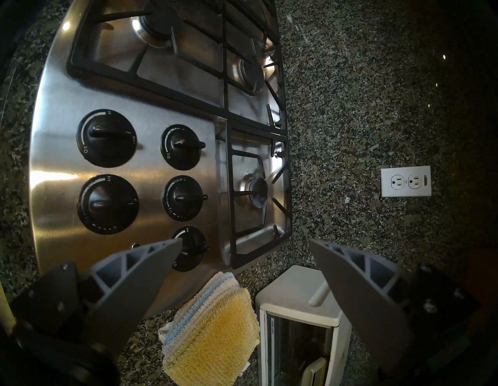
[request] Looking at the picture, what's the actual width of the black knob at x=107, y=137 in mm?
[reply] ~68 millimetres.
[request] Tell me the distance from the viewpoint to the black knob at x=107, y=137. (in mm)
[reply] ~195 millimetres.
[request] Depth estimate for the steel stove at x=59, y=161, please. (in mm)
[reply] ~162 millimetres.
[request] From the steel stove at x=59, y=161, how far is the black knob at x=107, y=137 in mm?
[reply] ~58 millimetres.
